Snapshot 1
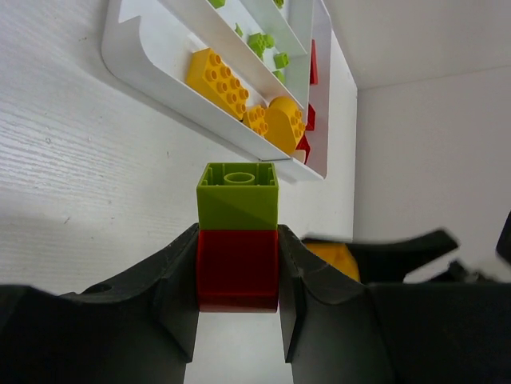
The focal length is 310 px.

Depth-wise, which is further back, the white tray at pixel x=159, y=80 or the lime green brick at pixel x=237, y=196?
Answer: the white tray
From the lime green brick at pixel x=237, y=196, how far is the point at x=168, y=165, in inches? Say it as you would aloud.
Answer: six inches
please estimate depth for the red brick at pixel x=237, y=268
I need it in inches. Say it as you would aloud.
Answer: five inches
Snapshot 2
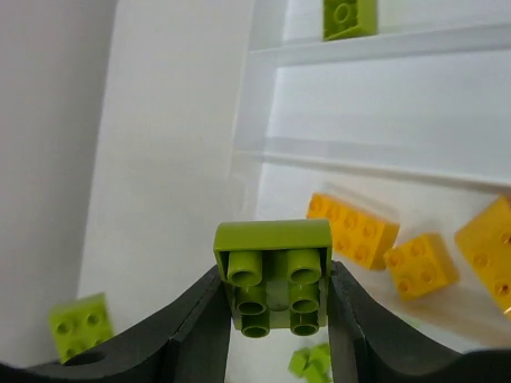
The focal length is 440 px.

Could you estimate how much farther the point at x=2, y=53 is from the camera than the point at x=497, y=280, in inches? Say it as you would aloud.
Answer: seventeen inches
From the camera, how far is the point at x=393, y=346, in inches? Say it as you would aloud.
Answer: three inches
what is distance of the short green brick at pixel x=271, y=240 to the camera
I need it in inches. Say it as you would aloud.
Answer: five inches
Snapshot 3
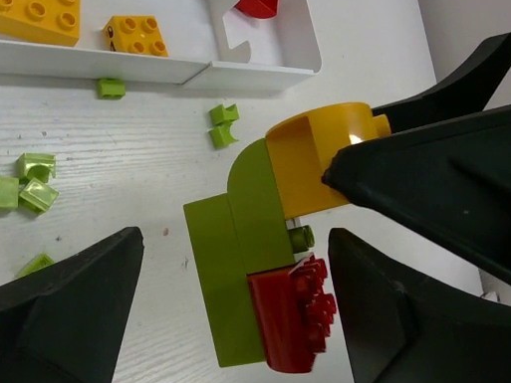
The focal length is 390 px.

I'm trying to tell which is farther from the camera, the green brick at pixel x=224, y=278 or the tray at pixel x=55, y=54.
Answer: the tray
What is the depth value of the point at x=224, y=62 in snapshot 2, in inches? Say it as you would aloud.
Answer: seventeen inches
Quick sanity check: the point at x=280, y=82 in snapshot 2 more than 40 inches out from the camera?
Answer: no
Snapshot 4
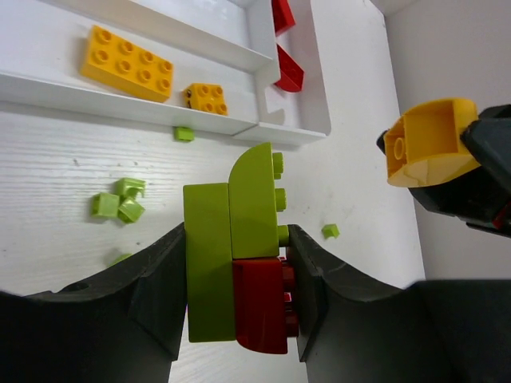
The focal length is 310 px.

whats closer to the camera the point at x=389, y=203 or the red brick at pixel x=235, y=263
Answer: the red brick at pixel x=235, y=263
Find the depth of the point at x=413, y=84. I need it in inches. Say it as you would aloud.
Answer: twenty-nine inches
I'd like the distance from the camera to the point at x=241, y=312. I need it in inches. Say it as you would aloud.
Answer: five inches
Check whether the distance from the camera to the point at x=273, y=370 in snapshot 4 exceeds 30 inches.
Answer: no
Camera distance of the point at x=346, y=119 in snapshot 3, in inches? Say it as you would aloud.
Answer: five inches
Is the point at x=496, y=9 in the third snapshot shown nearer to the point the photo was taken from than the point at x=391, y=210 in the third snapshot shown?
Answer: no
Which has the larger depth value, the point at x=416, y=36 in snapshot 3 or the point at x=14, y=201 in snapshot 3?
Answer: the point at x=416, y=36 in snapshot 3
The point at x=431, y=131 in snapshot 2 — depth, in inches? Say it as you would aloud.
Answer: eleven inches
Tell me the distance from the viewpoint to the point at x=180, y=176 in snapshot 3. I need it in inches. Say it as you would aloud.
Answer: eleven inches
